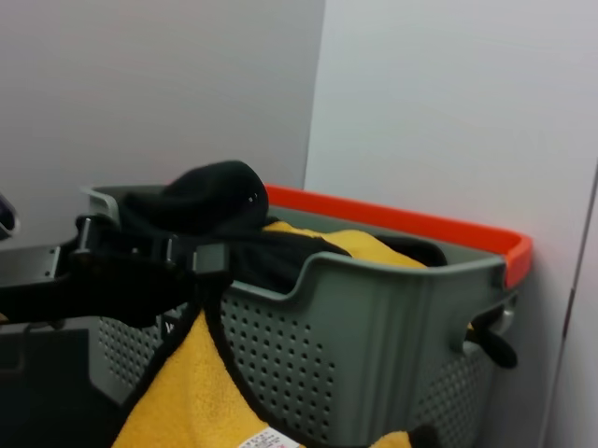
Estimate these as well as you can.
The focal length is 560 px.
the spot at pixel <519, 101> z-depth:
21 in
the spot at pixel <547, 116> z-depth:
20 in
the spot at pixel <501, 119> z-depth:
21 in
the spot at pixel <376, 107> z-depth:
26 in
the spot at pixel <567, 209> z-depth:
19 in
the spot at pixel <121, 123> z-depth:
25 in
